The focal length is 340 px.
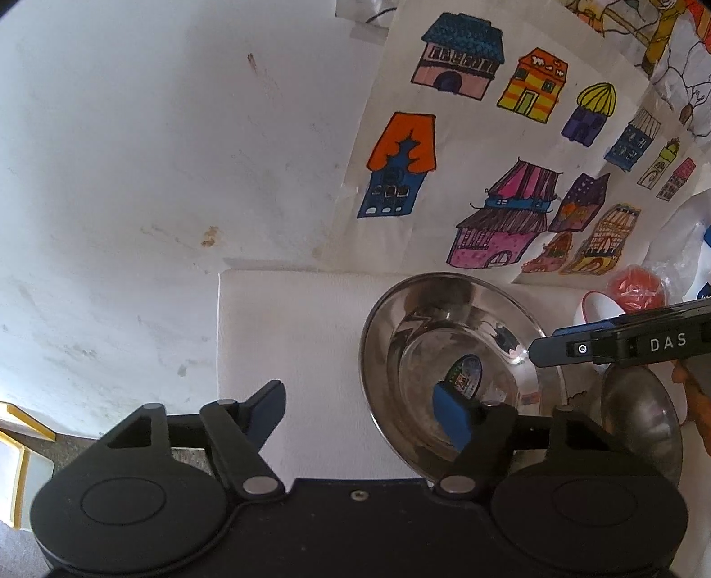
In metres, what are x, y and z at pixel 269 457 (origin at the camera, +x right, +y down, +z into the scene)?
(-0.047, 0.092, 0.163)

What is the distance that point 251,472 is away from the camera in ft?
0.198

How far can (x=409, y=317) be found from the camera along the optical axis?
22.2 centimetres

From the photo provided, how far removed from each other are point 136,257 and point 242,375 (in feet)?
0.412

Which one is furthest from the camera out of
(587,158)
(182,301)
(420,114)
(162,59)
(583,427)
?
(182,301)

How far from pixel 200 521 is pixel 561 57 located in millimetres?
248

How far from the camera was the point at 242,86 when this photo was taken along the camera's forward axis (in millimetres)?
142

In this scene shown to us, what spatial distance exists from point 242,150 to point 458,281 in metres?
0.172

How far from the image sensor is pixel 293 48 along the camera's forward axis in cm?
13.1

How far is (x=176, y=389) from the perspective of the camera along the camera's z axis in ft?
1.286

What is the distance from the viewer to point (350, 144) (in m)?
0.179

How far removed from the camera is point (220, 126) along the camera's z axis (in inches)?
6.18

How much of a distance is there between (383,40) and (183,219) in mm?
162

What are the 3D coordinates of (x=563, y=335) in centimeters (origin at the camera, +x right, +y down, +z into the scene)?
(13.5, 2.9, 18.8)

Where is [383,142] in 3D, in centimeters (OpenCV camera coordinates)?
(1.6, -8.5, 18.0)

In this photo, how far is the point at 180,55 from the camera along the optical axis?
12.0 cm

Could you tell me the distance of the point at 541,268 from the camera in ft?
0.934

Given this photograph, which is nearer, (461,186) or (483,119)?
(483,119)

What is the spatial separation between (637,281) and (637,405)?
14.9 cm

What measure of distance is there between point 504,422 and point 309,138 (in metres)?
0.165

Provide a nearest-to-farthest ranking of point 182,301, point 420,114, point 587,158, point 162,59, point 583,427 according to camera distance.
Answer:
point 583,427
point 162,59
point 420,114
point 587,158
point 182,301

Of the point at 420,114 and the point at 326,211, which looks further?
the point at 326,211

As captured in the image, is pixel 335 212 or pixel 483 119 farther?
pixel 335 212
